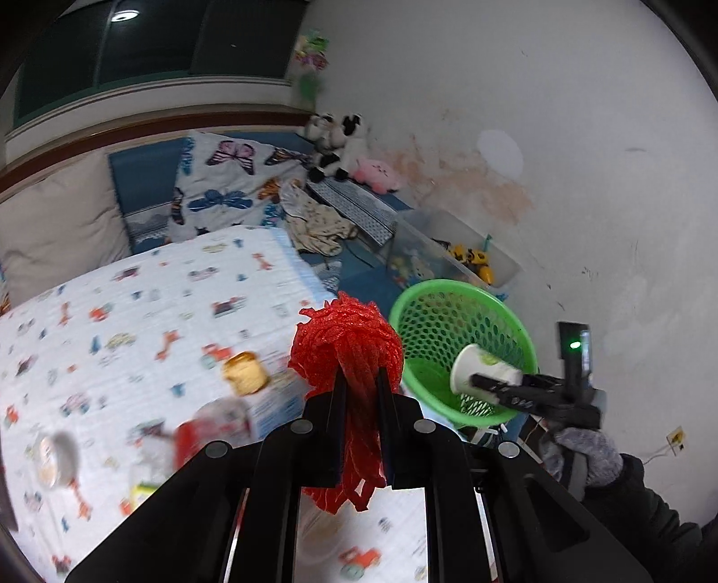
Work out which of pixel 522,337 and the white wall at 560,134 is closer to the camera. pixel 522,337
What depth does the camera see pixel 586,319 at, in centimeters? 74.1 centimeters
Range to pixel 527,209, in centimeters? 80.6 centimeters
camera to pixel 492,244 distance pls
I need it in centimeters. 94.8 centimeters
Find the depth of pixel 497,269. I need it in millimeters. 919 millimeters
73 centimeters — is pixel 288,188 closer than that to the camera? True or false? false
